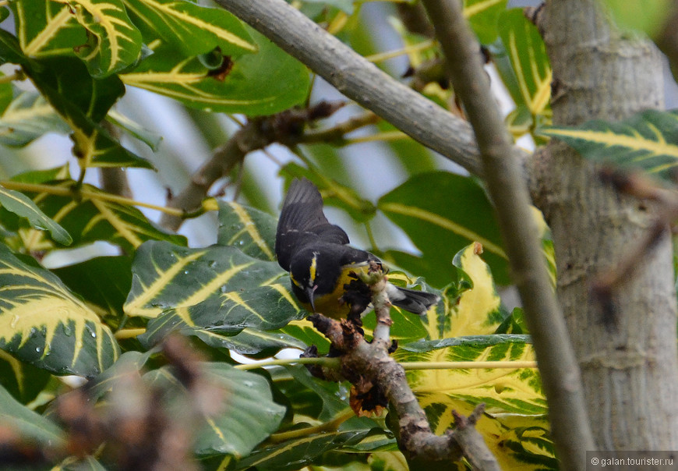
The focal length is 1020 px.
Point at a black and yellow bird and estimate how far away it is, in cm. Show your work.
Location: (330, 261)
Edges: (281, 214), (421, 314)
Span in the image = sqrt((421 - 281)^2 + (314 - 214)^2) = 172 px
Real span: about 12.1 cm
Depth = focal length * real span / span in the image = 1020 * 12.1 / 172 = 71.8 cm
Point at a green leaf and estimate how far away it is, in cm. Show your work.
Location: (231, 86)
Edges: (120, 76), (308, 84)
Span in the image = sqrt((308 - 120)^2 + (84 - 76)^2) = 188 px
Real span: about 11.6 cm
Depth = focal length * real span / span in the image = 1020 * 11.6 / 188 = 62.9 cm
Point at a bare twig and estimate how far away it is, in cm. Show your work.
Location: (259, 140)
Edges: (160, 220), (343, 104)
Span in the image = sqrt((343 - 160)^2 + (220 - 104)^2) = 217 px
Real span: about 15.3 cm
Depth = focal length * real span / span in the image = 1020 * 15.3 / 217 = 71.9 cm
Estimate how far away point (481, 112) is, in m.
0.362
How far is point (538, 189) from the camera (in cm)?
49.3
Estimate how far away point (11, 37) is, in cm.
56.7
